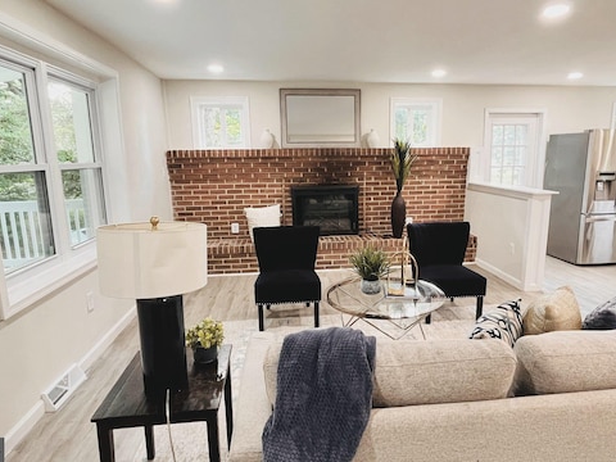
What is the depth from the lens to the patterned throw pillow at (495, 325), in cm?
151.2
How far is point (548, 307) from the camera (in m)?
1.521
